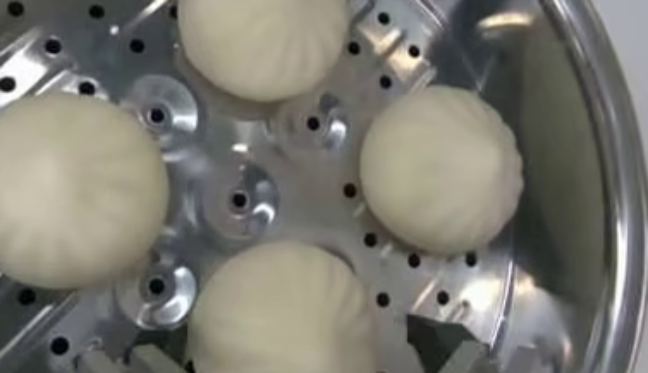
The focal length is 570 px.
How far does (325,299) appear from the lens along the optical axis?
0.238 m

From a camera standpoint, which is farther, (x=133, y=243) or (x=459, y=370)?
(x=133, y=243)

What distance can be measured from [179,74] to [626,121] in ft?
0.622

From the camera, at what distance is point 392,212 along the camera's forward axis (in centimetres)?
25.1

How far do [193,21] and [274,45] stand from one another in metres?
0.034

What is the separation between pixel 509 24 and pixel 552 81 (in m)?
0.032

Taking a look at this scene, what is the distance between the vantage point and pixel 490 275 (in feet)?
0.918

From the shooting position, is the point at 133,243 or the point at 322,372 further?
the point at 322,372

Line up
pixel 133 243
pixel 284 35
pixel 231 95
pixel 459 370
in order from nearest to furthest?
pixel 459 370 < pixel 133 243 < pixel 284 35 < pixel 231 95

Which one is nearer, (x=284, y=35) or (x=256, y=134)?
(x=284, y=35)

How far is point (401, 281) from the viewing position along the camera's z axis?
270mm

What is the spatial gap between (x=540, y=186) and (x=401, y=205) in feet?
0.228

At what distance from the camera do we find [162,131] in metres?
0.247

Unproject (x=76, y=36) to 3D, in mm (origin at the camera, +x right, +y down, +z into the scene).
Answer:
(-109, -66, 242)

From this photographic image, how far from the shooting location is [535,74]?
26.5 cm

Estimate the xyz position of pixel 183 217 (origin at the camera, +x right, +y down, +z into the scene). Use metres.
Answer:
(-0.061, 0.013, 0.241)

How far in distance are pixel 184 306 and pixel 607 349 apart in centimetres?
16.9

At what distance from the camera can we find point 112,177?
0.634ft

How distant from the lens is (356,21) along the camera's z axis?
0.284 m

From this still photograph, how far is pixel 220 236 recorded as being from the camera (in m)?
0.245

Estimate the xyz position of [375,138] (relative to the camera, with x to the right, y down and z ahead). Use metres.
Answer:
(0.022, -0.021, 0.254)

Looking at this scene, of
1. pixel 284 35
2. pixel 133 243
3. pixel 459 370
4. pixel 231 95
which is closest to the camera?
pixel 459 370

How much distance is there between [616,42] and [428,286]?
0.304 meters
